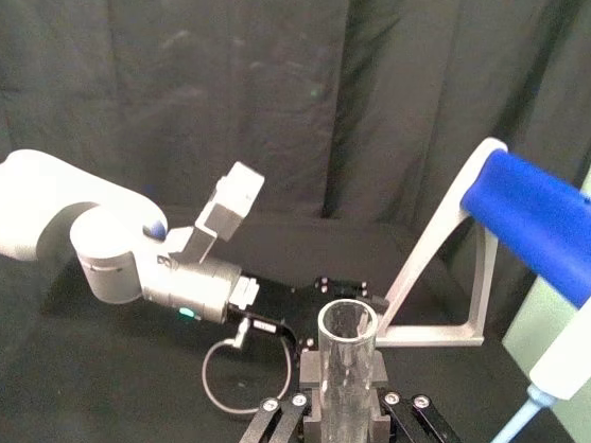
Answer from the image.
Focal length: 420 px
**Question:** Say the depth of pixel (509, 139).
[a] 258.3 centimetres
[b] 76.8 centimetres
[c] 41.9 centimetres
[d] 140.9 centimetres
**Answer:** b

**Question:** Say the depth of the test tube near (345, 379).
[a] 22.4 centimetres
[b] 14.6 centimetres
**Answer:** b

**Question:** Say the depth of pixel (22, 278).
[a] 90.8 centimetres
[b] 43.0 centimetres
**Answer:** a

**Question:** Say the depth of pixel (300, 34).
[a] 69.0 centimetres
[b] 117.6 centimetres
**Answer:** a

